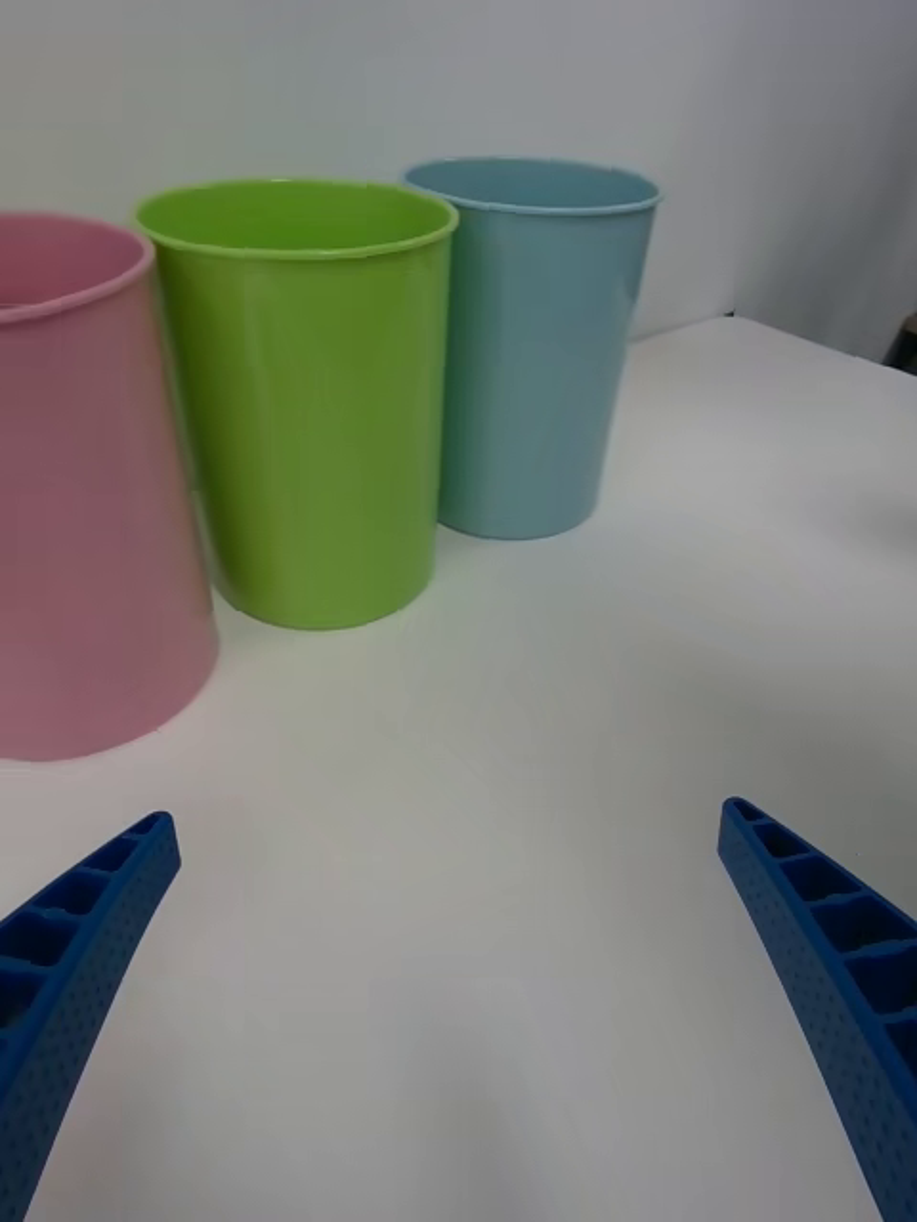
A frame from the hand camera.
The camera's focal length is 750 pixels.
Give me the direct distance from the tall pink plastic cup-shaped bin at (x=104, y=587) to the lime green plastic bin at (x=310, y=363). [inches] About 5.5 inches.
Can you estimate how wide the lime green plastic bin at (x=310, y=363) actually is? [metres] About 0.137 metres.
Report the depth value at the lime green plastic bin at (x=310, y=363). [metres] About 0.355 metres.
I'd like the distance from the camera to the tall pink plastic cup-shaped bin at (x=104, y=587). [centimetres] About 33.7 centimetres.
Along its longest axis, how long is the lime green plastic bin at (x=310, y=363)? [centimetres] About 26.5 centimetres.
